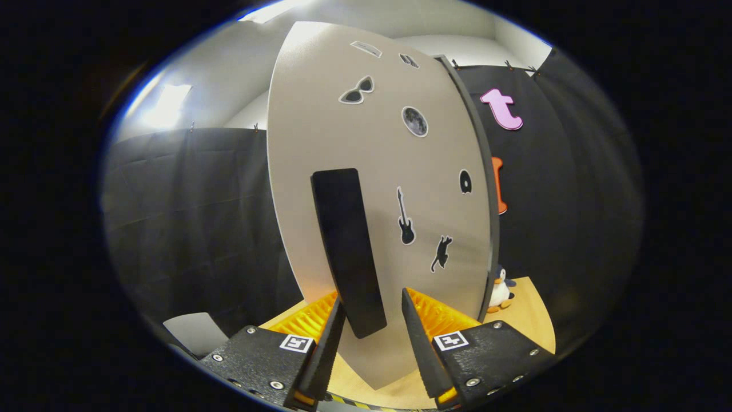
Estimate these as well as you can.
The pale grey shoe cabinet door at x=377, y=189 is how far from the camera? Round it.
16cm

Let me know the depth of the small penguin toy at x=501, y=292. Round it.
48cm

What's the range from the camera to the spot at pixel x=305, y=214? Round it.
12cm

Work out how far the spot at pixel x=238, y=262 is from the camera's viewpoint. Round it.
78cm

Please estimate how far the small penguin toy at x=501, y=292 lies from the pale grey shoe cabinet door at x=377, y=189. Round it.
64cm

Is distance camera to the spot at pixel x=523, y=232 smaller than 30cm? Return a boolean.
false

